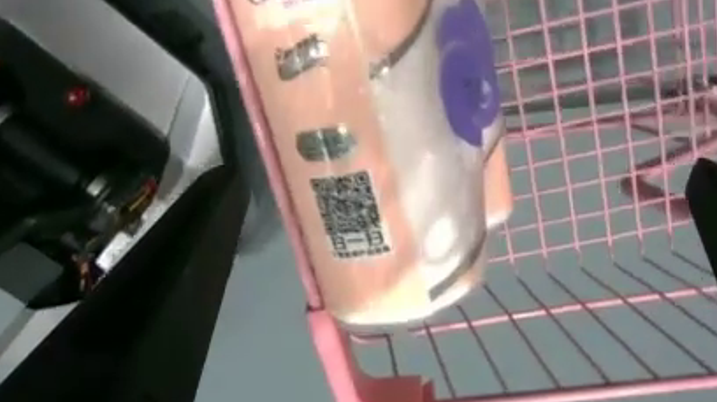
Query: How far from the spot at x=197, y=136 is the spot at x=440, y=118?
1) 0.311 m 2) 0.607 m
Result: 2
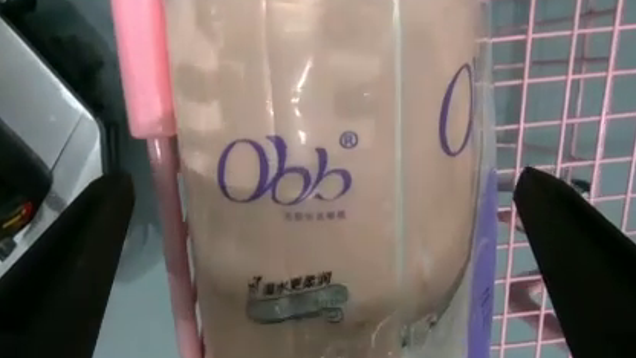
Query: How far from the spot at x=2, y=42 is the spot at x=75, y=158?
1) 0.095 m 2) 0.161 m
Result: 2
